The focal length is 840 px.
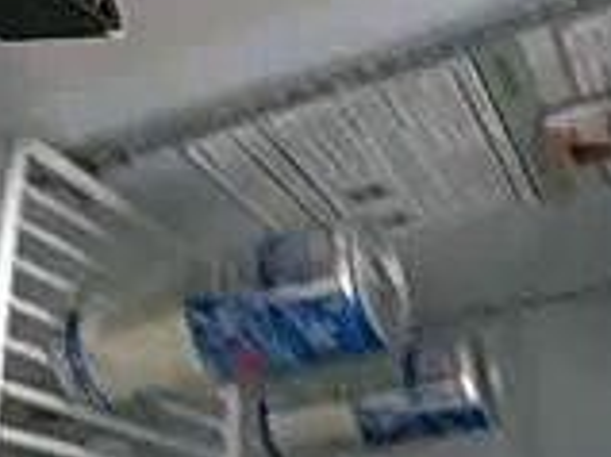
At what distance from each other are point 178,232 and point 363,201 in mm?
99

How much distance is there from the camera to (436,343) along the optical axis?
434 mm

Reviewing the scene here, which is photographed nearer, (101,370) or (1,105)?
(101,370)

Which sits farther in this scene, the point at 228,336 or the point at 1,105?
the point at 1,105

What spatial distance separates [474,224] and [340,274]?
194 mm

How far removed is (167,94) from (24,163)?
64 millimetres

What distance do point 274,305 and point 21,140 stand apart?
138 mm

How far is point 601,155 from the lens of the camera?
16.01 inches

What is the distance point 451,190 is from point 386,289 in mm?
136

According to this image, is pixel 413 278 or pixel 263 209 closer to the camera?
pixel 263 209

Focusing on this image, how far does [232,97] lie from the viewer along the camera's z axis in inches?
14.50

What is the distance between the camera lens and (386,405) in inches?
16.92

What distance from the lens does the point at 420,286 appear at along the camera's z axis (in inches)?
21.07

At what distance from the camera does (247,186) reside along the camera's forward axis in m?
0.426

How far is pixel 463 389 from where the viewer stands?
415 millimetres

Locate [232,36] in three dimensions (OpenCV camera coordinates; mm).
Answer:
(-27, -75, 336)

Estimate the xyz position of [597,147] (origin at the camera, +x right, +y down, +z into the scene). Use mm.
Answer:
(146, -40, 402)

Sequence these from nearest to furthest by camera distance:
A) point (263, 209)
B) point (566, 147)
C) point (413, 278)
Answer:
point (566, 147), point (263, 209), point (413, 278)

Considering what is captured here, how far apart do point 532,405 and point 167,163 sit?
31.3 cm

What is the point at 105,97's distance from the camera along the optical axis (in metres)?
0.367

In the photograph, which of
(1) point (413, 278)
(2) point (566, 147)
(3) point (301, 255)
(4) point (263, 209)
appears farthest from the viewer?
(1) point (413, 278)

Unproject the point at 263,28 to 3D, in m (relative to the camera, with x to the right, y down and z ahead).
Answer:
(-0.015, -0.077, 0.332)

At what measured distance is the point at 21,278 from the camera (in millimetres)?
345
